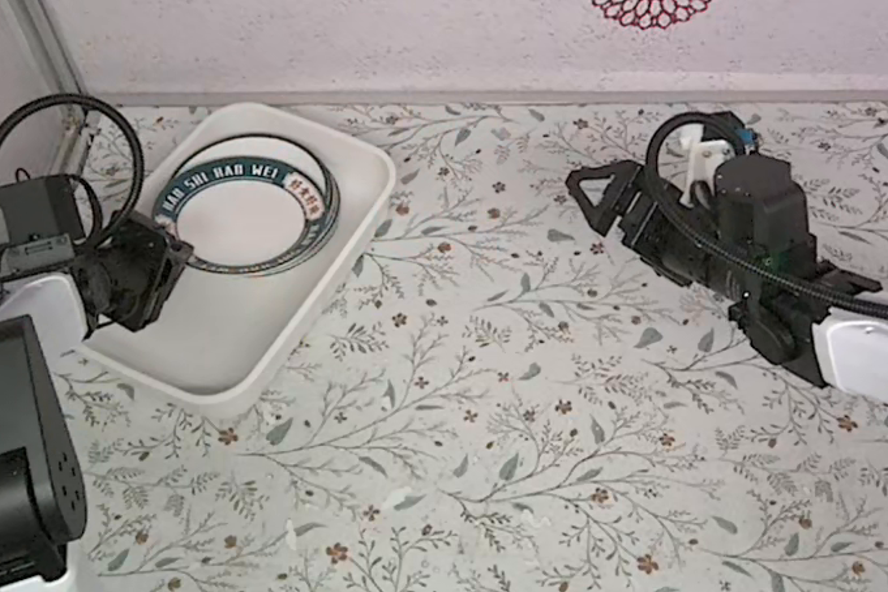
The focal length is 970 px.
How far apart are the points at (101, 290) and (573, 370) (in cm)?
46.5
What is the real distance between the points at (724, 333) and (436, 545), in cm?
37.1
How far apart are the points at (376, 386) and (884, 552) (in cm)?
50.3
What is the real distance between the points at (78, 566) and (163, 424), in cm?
41.0
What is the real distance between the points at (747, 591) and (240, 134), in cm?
72.1
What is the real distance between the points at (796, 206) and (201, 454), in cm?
60.5
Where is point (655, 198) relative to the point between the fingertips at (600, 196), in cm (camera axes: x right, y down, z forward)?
3.3, 0.2, -10.6
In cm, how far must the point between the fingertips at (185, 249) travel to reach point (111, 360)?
13.4
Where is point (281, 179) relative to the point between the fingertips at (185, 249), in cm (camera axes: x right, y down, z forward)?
7.7, -7.3, 9.2
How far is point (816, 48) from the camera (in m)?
1.246
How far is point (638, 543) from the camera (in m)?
0.885
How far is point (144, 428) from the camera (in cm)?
95.9
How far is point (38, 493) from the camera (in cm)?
50.3
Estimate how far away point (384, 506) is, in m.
0.907
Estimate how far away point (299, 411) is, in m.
0.973
